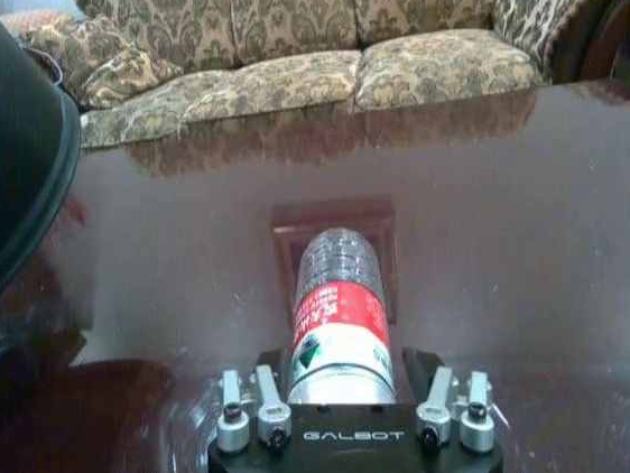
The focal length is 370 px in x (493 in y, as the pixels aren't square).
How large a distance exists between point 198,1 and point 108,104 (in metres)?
0.544

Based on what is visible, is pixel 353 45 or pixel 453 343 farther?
pixel 353 45

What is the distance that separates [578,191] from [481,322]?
8.70 inches

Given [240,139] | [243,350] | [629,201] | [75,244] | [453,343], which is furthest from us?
[240,139]

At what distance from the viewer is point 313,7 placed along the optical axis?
1.523 metres

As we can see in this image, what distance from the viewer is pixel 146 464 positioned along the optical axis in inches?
10.34

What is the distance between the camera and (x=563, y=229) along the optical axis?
374 millimetres

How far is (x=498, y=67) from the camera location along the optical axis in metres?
0.981

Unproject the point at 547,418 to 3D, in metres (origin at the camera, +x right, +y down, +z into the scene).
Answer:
(0.154, 0.091, 0.237)

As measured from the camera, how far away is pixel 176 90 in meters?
1.388

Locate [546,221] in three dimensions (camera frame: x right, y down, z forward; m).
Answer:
(0.250, -0.012, 0.389)

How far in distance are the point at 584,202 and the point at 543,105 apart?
0.852 ft

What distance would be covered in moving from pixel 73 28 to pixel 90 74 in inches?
6.29

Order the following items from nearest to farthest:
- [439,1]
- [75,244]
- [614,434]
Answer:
1. [614,434]
2. [75,244]
3. [439,1]

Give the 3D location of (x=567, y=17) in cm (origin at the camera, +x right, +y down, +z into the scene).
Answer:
(62.7, -40.7, 89.4)

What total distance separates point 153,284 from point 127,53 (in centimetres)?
132.2

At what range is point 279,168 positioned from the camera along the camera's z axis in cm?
60.4

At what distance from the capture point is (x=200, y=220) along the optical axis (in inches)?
20.61

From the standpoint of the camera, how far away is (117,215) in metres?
0.582

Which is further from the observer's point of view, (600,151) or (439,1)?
(439,1)

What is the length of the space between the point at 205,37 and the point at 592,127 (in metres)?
1.516

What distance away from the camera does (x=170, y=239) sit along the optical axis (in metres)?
0.499

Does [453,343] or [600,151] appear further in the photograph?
[600,151]
